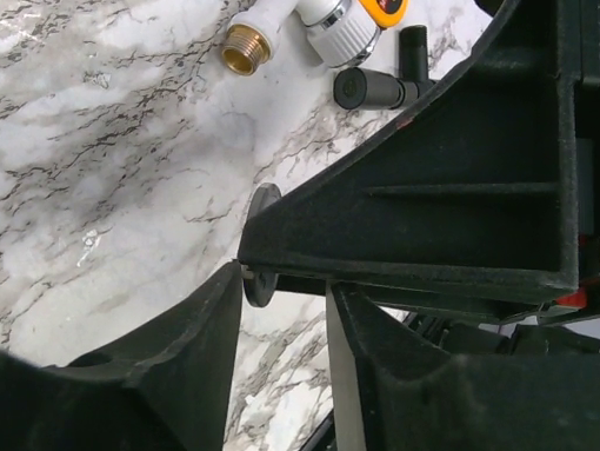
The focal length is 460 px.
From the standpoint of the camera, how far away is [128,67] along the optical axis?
0.205m

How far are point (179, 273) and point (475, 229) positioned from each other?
16.6 centimetres

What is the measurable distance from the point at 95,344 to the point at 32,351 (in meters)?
0.027

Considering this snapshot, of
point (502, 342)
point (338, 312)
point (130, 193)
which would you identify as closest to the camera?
point (338, 312)

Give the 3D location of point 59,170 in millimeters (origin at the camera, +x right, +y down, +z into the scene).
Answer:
(-100, -23, 190)

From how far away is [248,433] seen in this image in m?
0.294

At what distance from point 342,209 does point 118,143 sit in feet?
0.423

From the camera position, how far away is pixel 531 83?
0.392 feet

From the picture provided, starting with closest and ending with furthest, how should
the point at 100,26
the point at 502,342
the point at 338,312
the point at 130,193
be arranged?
the point at 338,312
the point at 100,26
the point at 130,193
the point at 502,342

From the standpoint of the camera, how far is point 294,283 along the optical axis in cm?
16.1

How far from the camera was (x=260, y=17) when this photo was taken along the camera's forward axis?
22.7 centimetres

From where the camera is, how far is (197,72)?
23.1 centimetres

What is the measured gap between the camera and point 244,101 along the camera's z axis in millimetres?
255

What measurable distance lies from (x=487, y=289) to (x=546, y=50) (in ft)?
0.211

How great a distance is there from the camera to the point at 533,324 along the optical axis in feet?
1.397

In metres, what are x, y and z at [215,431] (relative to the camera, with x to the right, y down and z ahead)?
(-0.019, 0.048, 0.107)

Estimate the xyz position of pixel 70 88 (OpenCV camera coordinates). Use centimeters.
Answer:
(-9.5, -5.6, 18.9)

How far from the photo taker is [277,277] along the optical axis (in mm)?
157

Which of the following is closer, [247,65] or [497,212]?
[497,212]

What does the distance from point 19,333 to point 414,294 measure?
157 mm

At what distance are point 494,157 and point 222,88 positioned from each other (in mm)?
164

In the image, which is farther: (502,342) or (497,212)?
(502,342)

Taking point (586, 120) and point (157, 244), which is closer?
point (586, 120)
